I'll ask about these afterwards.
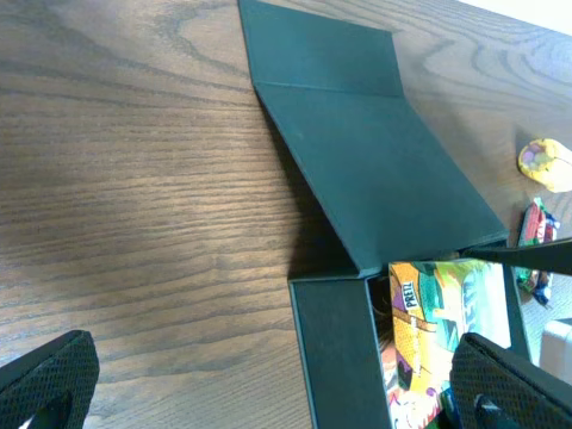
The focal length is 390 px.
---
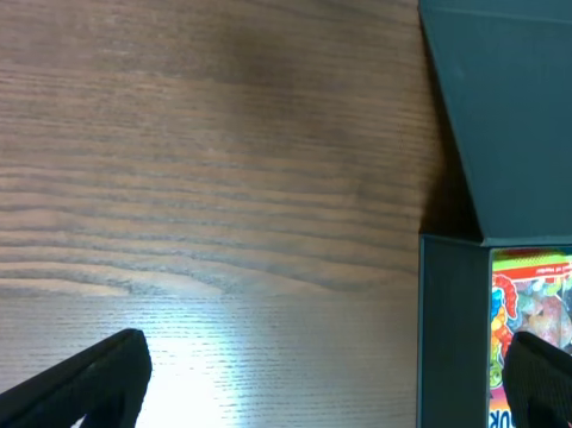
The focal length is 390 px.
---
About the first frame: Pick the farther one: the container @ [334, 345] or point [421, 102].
point [421, 102]
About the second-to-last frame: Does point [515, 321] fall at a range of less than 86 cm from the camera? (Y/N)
Y
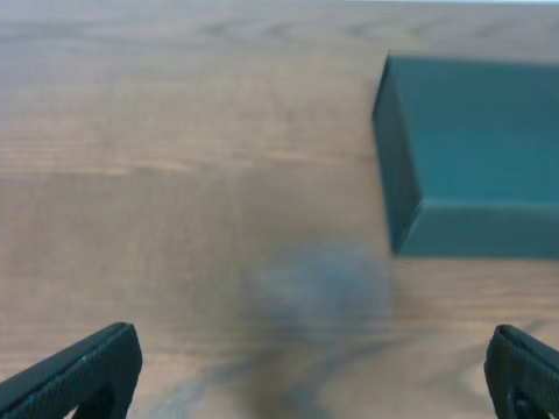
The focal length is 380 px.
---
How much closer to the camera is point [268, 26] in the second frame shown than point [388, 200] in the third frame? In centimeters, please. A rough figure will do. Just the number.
8
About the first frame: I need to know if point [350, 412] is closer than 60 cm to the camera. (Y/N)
Y
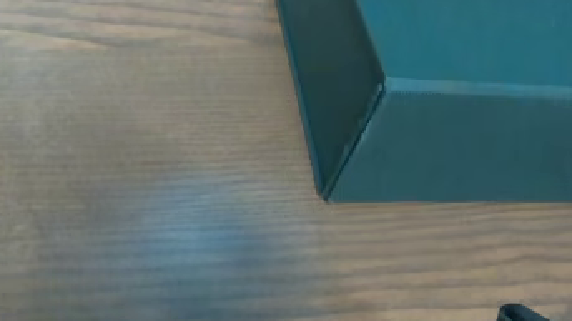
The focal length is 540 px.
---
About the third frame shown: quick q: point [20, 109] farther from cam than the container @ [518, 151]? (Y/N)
Y
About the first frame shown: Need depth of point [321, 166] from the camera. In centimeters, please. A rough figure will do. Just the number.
29
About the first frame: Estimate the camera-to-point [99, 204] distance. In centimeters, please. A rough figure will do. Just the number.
24
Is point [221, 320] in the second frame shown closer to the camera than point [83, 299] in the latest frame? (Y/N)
N
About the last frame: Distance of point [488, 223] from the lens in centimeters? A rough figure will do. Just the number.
28
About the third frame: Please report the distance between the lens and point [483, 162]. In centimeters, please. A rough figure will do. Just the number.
27
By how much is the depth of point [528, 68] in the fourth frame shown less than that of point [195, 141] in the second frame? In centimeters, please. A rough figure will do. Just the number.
4
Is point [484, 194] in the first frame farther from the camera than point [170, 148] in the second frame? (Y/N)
Y
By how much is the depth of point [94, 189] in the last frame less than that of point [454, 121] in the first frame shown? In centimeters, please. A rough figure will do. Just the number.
25
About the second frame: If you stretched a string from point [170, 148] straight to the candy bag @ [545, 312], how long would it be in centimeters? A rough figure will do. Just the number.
29
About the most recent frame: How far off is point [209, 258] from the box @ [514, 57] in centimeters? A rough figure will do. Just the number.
15
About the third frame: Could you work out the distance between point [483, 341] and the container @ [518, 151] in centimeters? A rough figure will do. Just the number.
15
